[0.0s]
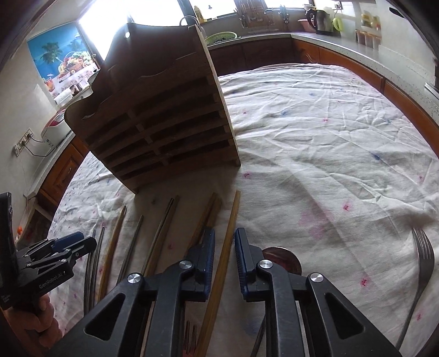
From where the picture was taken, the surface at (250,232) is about 127 millimetres away.
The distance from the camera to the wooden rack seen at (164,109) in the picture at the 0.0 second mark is 118 millimetres.
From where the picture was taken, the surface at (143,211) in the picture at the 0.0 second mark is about 172 millimetres away.
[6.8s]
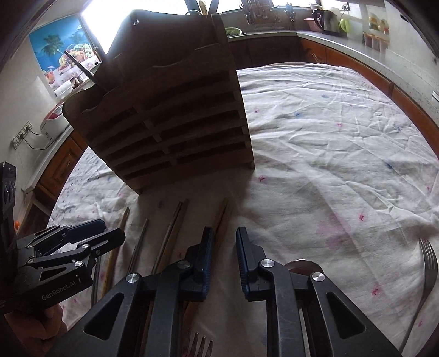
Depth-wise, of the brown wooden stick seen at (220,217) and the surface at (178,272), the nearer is the surface at (178,272).
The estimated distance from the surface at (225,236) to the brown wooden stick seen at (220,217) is 17 millimetres.
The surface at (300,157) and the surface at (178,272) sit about 145 millimetres from each other.
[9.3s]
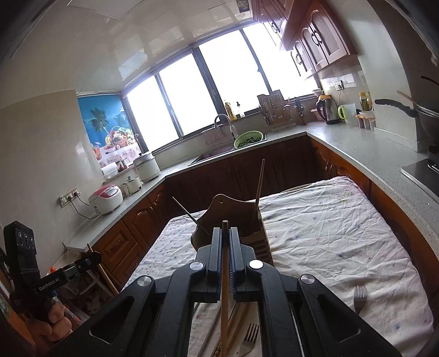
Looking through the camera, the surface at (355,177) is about 547 millimetres away.
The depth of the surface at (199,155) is 2106 millimetres.
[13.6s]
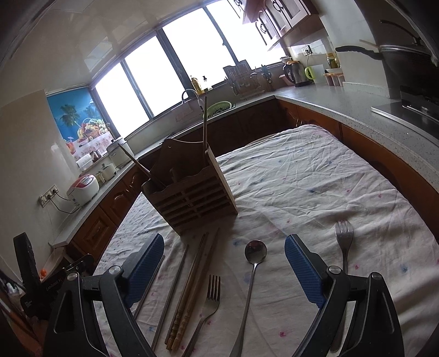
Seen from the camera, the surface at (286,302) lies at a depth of 160 millimetres.
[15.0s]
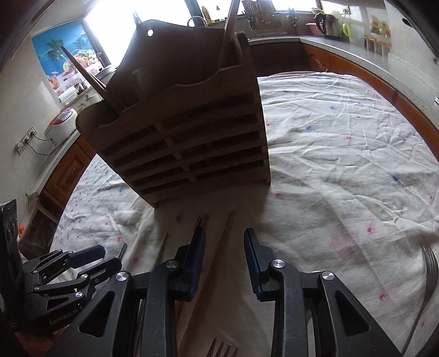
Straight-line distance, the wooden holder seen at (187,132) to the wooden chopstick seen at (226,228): 89 millimetres.
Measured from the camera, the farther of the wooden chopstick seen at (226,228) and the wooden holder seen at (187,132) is the wooden chopstick.
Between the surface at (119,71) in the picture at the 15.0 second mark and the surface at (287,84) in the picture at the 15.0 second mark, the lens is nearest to the surface at (119,71) in the picture at the 15.0 second mark.
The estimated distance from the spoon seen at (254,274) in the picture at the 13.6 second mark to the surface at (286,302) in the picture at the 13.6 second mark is 65 millimetres.
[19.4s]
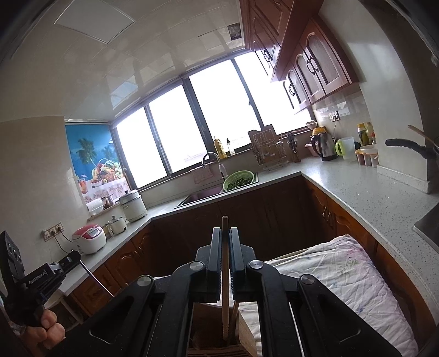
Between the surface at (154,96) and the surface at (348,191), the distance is 2368 millimetres.
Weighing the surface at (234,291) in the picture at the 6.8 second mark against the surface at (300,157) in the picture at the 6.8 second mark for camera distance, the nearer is the surface at (234,291) in the picture at the 6.8 second mark.
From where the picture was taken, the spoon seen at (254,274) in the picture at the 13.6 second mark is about 214 millimetres away.
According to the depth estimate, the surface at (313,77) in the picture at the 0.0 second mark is 257 millimetres from the camera.
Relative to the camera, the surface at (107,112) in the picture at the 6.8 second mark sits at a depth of 98 millimetres.
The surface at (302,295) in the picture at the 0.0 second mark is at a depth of 63 millimetres.
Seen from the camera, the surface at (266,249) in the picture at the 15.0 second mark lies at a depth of 96 millimetres.
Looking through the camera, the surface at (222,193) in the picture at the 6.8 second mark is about 153 millimetres away.
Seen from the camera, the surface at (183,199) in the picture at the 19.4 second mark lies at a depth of 1819 millimetres.
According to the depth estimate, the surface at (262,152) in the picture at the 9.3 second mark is 1375 millimetres from the camera.
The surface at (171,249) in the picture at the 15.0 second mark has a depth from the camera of 151 millimetres.
